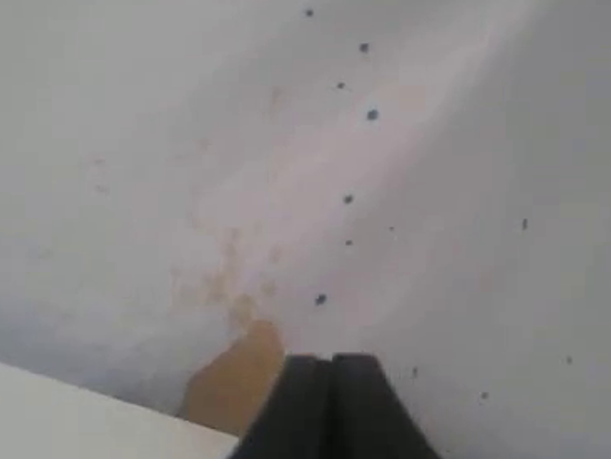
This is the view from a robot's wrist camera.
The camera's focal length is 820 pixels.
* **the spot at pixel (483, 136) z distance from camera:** 27.0 in
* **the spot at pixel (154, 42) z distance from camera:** 26.2 in
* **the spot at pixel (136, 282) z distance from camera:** 28.2 in
